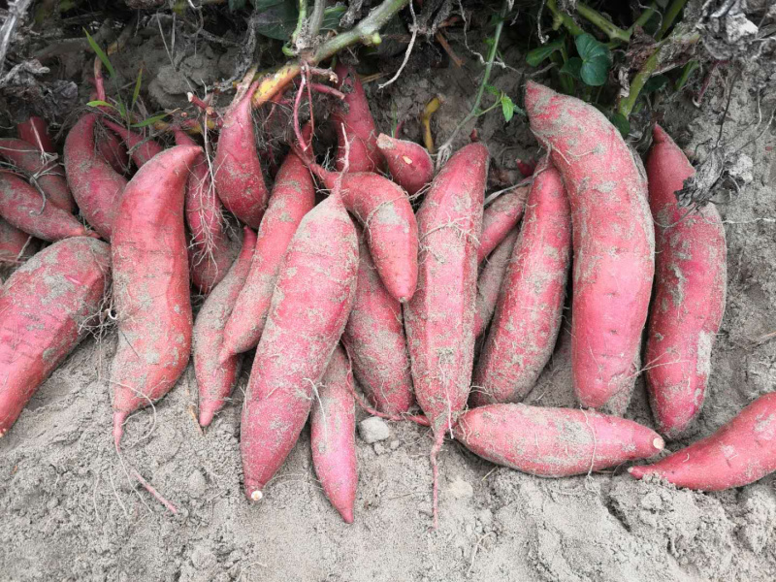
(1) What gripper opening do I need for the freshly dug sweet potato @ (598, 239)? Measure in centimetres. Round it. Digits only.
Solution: 5
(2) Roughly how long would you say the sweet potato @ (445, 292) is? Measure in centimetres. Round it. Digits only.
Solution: 24
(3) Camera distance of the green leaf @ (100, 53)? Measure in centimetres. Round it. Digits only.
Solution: 51
